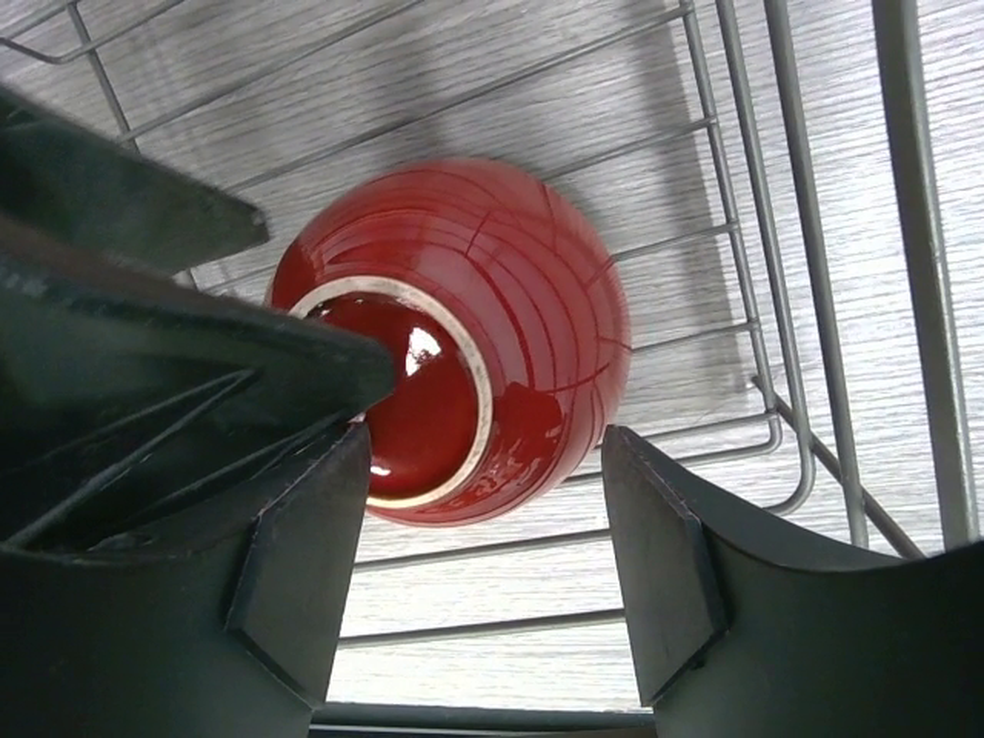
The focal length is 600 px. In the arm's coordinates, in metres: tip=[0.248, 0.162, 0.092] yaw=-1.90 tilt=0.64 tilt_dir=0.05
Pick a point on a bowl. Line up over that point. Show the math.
Bowl: pixel (523, 309)
Going straight down, the gripper lands at: (483, 440)
Gap right in the image ~ 0.008 m
Gap up in the image ~ 0.032 m
Image right, in the arm's axes = (cos(yaw), sin(yaw)) = (cos(-1.90), sin(-1.90)) = (-0.323, -0.946)
Image up, in the arm's axes = (-sin(yaw), cos(yaw)) = (0.946, -0.323)
Move = gap right * image right + gap up * image up = 0.008 * (-0.323, -0.946) + 0.032 * (0.946, -0.323) = (0.028, -0.018) m
Goal = tip + move = (0.248, 0.162) + (0.028, -0.018) = (0.276, 0.144) m
Distance to move = sqrt(0.028**2 + (-0.018)**2) = 0.033 m
Lined up before the move (within 0.02 m)? 0.033 >= 0.02, so no
